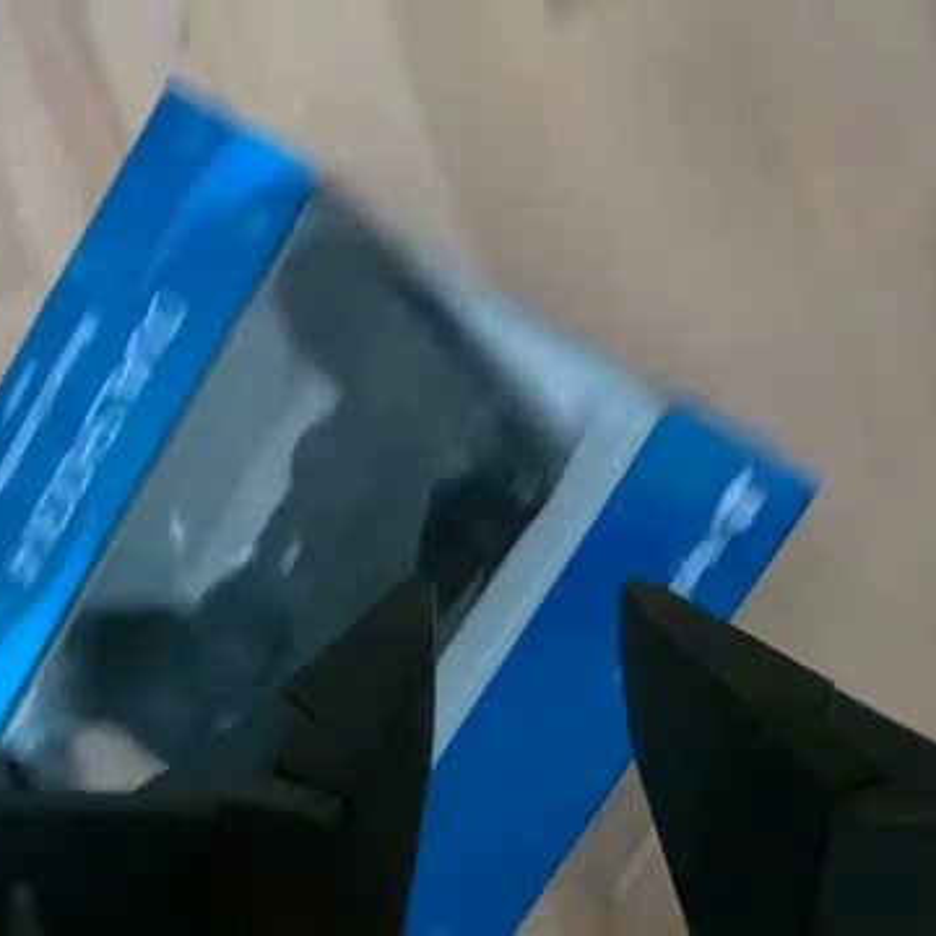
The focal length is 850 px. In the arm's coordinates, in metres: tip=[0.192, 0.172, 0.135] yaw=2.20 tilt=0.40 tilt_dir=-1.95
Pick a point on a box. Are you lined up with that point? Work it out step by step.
Box: pixel (289, 427)
Going straight down, the gripper lands at: (586, 542)
Gap right in the picture ≈ -0.084 m
Gap up in the picture ≈ 0.028 m
Picture right, in the arm's axes = (cos(yaw), sin(yaw)) = (cos(2.20), sin(2.20)) = (-0.589, 0.808)
Picture up, in the arm's axes = (-sin(yaw), cos(yaw)) = (-0.808, -0.589)
Move = gap right × picture right + gap up × picture up = -0.084 × (-0.589, 0.808) + 0.028 × (-0.808, -0.589) = (0.027, -0.084) m
Goal = tip + move = (0.192, 0.172) + (0.027, -0.084) = (0.219, 0.088) m
Distance to move = √(0.027² + (-0.084)²) = 0.088 m
Lined up (within 0.02 m)? 0.088 ≥ 0.02, so no
